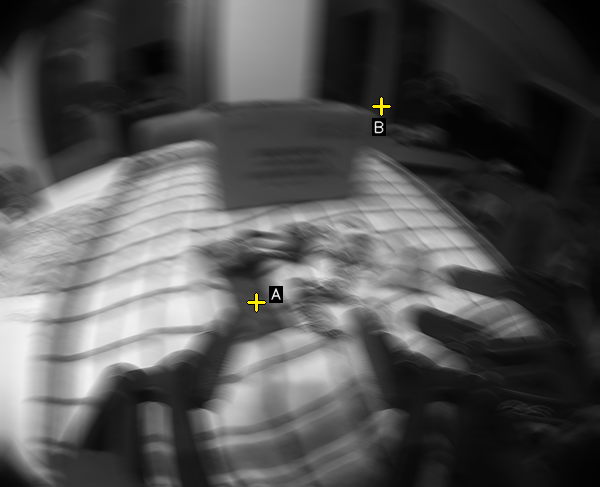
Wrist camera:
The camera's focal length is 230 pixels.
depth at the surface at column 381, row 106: 208.4 centimetres
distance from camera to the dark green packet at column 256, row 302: 21.6 centimetres
